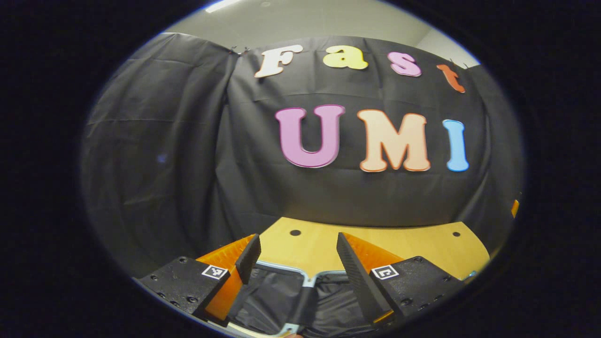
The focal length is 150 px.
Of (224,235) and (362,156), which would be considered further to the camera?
(224,235)

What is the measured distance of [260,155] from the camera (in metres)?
0.716

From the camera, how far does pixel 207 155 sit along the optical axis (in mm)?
701

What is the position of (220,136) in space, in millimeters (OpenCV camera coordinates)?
(-451, -228, 743)

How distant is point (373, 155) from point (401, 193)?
0.789 feet

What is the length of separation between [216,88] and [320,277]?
1.093m

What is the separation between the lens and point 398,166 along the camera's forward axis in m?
0.537

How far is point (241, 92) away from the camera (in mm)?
686

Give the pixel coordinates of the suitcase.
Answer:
(286, 300)

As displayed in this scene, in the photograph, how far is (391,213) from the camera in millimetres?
583

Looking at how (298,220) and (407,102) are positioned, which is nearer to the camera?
(407,102)

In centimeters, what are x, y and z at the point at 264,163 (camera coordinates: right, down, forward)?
(-17.7, -4.6, 71.8)

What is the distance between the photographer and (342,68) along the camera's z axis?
534 millimetres

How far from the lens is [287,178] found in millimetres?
699

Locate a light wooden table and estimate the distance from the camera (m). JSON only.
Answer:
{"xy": [398, 244], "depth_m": 0.448}

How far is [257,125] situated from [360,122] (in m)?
0.486

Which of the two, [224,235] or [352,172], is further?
[224,235]

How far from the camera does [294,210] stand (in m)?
0.732

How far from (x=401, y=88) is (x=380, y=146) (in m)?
0.359
